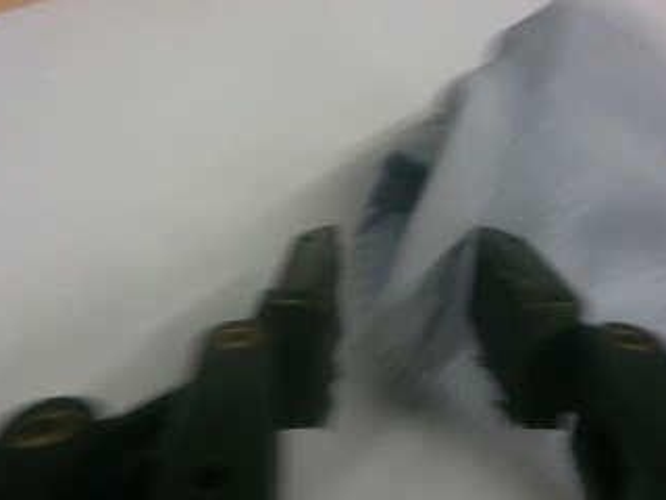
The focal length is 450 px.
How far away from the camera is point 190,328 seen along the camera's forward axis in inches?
5.97

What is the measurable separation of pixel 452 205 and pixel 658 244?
0.363 feet

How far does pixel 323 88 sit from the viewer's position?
205mm

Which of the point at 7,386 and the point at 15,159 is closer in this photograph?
the point at 7,386

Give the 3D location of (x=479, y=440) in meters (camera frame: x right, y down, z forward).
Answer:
(0.045, 0.058, 0.134)

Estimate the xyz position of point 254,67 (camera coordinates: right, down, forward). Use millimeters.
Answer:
(-35, -82, 207)

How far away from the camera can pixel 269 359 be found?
69 mm

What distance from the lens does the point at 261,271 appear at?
0.533 ft

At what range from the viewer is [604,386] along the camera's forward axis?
0.061m

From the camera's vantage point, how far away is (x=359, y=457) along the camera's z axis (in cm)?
13.8

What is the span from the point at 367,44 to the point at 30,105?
14.7 cm

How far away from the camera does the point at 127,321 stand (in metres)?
0.151

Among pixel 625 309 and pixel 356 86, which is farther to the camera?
pixel 356 86

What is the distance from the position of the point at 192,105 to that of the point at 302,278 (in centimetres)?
13.6

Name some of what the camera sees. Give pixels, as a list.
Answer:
- cloth (590, 188)

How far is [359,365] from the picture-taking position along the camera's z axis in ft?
0.478

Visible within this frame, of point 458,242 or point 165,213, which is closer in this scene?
point 458,242

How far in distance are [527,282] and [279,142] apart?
0.132 metres
